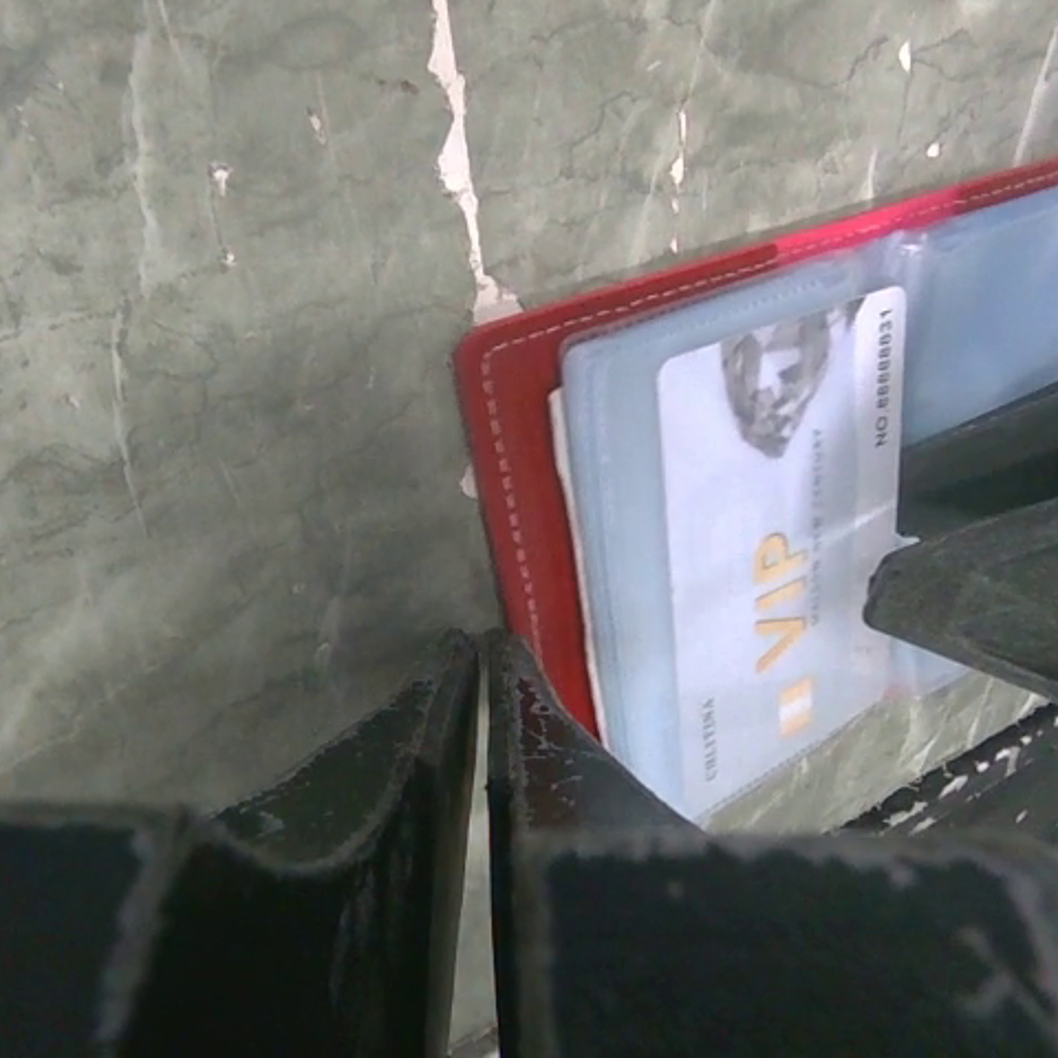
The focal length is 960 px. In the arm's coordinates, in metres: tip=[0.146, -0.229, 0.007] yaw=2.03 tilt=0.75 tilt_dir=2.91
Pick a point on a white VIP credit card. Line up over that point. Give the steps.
White VIP credit card: at (779, 397)
Spot straight below the gripper: (470, 638)
Offset right in the image ≈ 0.049 m
Offset up in the image ≈ 0.037 m
Image right, in the arm's axes = (cos(yaw), sin(yaw)) = (cos(2.03), sin(2.03)) = (-0.443, 0.896)
Image up, in the arm's axes = (-sin(yaw), cos(yaw)) = (-0.896, -0.443)
Move = offset right × image right + offset up × image up = 0.049 × (-0.443, 0.896) + 0.037 × (-0.896, -0.443) = (-0.055, 0.028) m
Goal = tip + move = (0.146, -0.229) + (-0.055, 0.028) = (0.091, -0.201) m
Distance to move = √((-0.055)² + 0.028²) = 0.062 m
Lined up before the move (within 0.02 m)? 0.062 ≥ 0.02, so no
